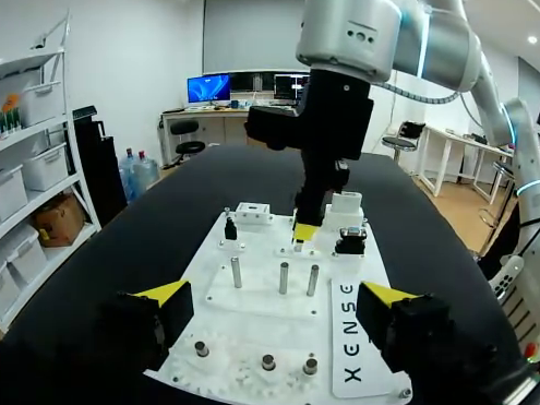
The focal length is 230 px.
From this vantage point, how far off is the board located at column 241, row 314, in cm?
21 cm.
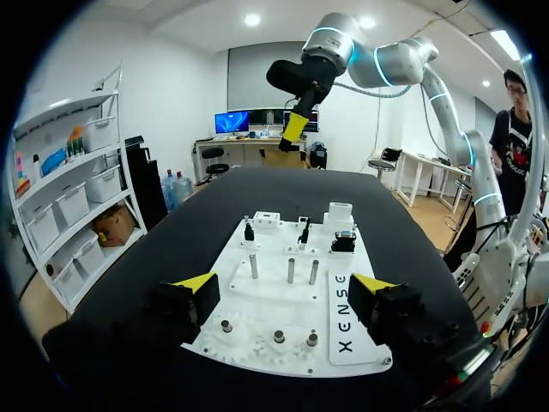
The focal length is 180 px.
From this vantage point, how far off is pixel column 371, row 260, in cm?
28 cm.
